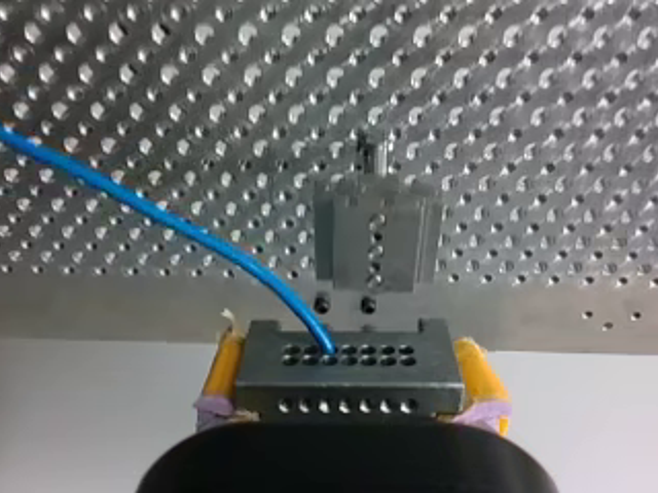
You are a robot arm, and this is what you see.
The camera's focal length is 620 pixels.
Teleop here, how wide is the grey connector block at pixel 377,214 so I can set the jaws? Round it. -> 4 centimeters
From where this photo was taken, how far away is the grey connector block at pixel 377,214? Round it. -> 21 centimeters
